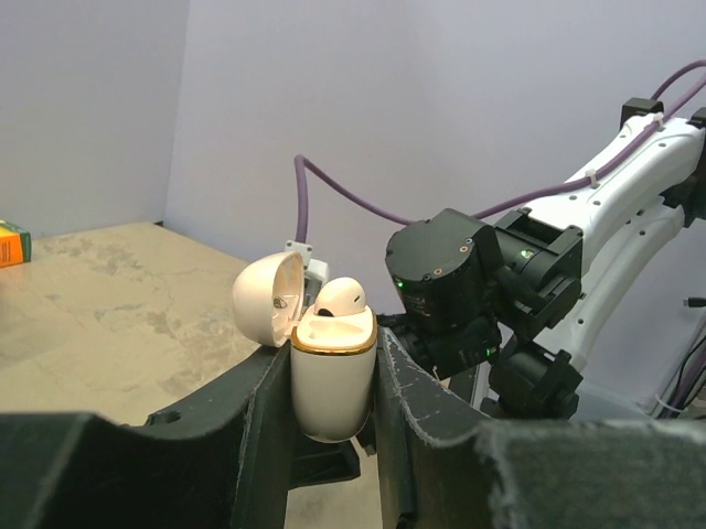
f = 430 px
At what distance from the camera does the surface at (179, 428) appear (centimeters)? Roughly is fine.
6 centimeters

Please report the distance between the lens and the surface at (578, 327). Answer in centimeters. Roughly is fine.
43 centimeters

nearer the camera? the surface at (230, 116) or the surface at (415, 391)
the surface at (415, 391)

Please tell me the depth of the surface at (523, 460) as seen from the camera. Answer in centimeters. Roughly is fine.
3 centimeters

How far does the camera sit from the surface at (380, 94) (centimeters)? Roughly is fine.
74 centimeters

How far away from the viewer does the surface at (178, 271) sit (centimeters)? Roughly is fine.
74 centimeters

